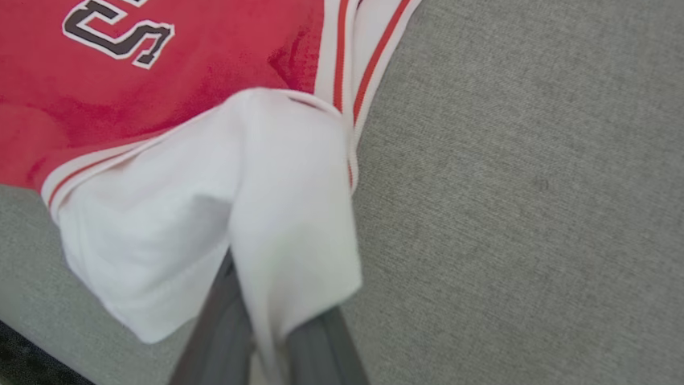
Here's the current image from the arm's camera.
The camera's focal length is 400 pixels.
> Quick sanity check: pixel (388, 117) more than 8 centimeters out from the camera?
Yes
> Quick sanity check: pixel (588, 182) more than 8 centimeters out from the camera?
Yes
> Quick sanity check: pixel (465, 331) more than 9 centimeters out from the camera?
Yes
